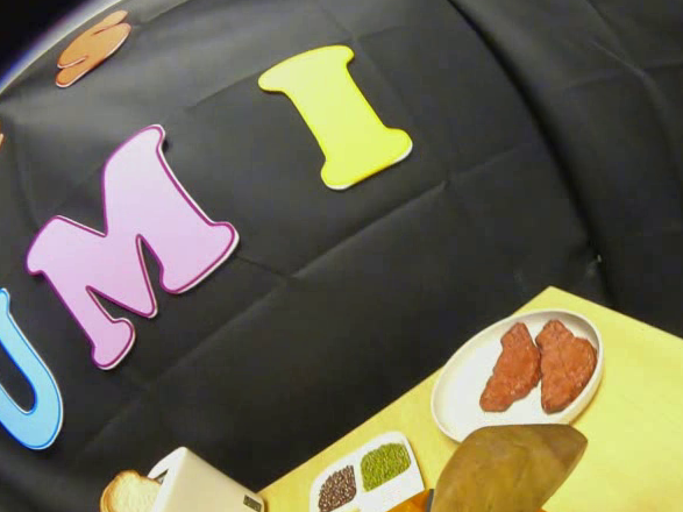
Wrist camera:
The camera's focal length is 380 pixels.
Give the depth of pixel <441, 194> relative to the camera. In millimeters, please. No need to be exact.
648 mm
Need to know how much deeper pixel <407, 142> is than pixel <541, 336>. In millimeters, please. No need to be exact.
281 mm
Would pixel <491, 334> be farther from the viewpoint than pixel <386, 160>? True or false?
false
How far does the camera sit from pixel <433, 113> in millimeters? No need to be exact.
651 mm
In this picture, how far from the camera is pixel <383, 197> in millimeters? No need to be exact.
635 mm
how far pixel <383, 197> from pixel <407, 142>
In millimeters, please. No need to be exact.
126 mm
